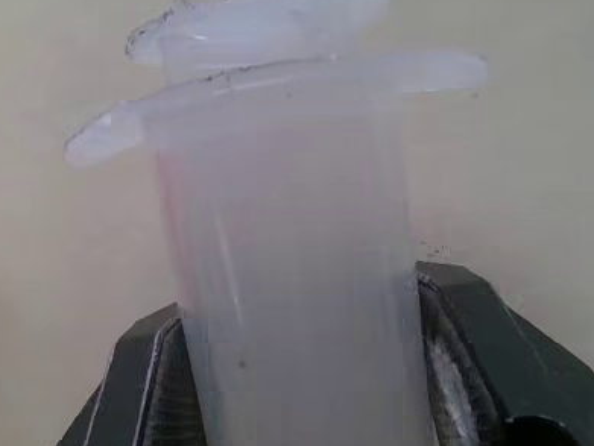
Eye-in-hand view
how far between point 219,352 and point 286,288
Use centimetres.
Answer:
I'd say 1.3cm.
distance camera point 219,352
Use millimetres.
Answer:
Roughly 78mm from the viewpoint.
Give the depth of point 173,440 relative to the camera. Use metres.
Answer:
It's 0.070m away.
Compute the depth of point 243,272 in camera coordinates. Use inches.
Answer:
I'd say 3.0in.
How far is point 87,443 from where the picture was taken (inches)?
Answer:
The camera is 2.5in from point 87,443.
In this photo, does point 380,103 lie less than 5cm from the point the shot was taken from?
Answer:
No
